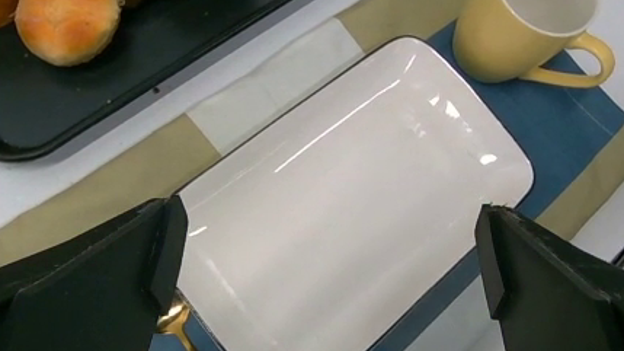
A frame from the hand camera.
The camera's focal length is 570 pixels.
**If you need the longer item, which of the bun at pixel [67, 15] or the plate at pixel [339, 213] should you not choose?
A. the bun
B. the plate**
A. the bun

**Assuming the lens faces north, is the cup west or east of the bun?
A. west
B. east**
B. east

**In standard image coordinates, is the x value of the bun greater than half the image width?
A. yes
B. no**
B. no

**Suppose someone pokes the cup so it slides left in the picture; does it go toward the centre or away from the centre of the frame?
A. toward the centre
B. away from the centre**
A. toward the centre

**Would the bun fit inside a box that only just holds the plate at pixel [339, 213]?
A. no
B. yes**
B. yes

